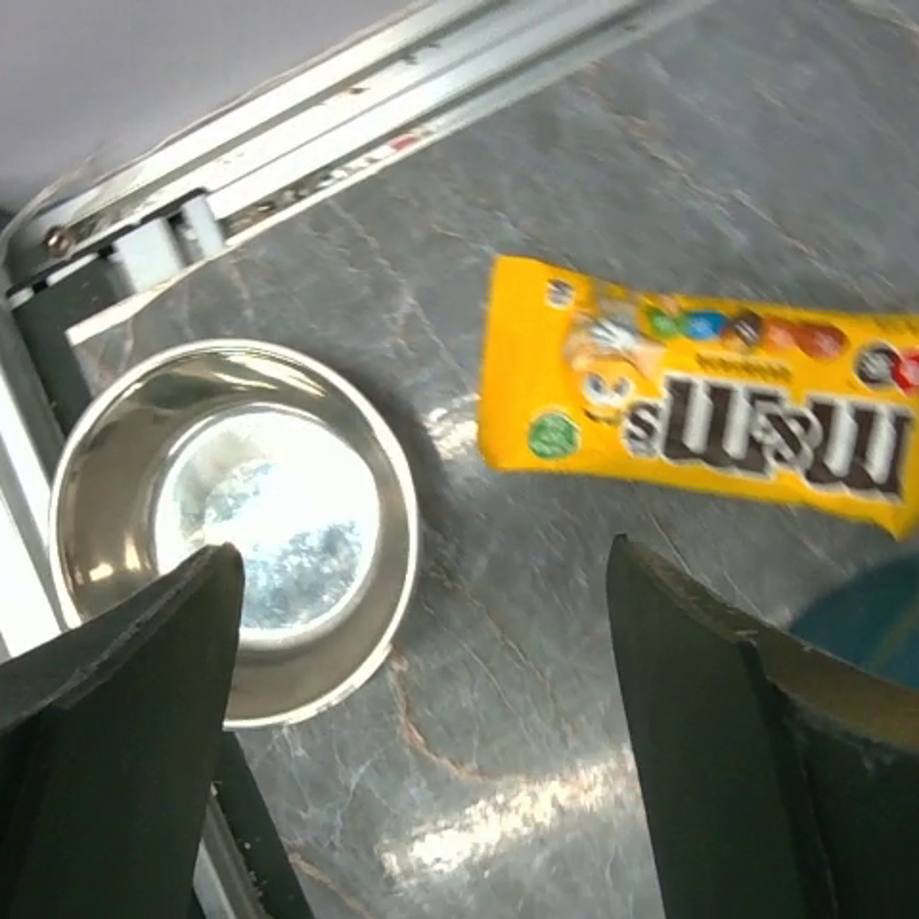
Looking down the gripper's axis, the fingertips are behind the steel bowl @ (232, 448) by 0.103 metres.
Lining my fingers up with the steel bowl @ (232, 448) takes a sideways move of 0.067 metres to the left.
